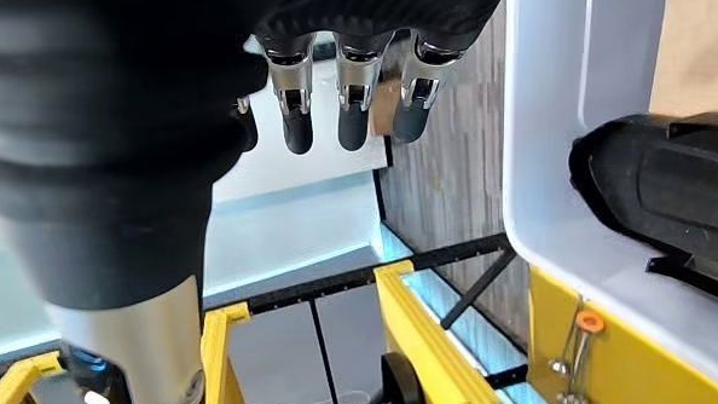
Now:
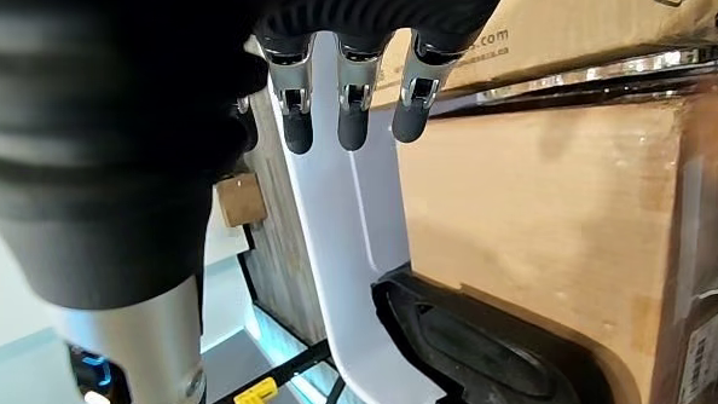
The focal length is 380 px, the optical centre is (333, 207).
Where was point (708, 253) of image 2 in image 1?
out of view
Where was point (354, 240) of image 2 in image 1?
[563, 85]
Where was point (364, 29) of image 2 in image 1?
on the gripper
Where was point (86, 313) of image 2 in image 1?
on the gripper
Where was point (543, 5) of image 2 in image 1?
out of view
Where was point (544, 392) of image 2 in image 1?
out of view
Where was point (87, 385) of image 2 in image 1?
on the gripper
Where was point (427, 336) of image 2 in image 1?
[645, 199]
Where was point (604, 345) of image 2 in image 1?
out of view
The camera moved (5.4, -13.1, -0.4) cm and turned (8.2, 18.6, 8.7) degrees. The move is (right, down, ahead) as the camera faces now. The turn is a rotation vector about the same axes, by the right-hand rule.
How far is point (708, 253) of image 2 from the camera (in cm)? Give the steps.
In image 1: out of view, so can't triangulate
Estimated depth ≈ 24.0 cm
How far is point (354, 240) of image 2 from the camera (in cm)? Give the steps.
In image 1: (563, 85)
Lens distortion: small
With the camera's turn undone = (563, 85) rotated by (-8.2, -18.6, -8.7) degrees = (400, 134)
Shift in y = 134 - 240 = -106 px
Pixels from centre = 134 - 207 = -73 px
Depth = (focal length * move down - pixels from centre * move ahead) / shift = (380 * (-13.1) - (-73) * (-0.4)) / (-106) = (-4978 - 29.2) / (-106) = -5007.2 / (-106) = 47.2 cm
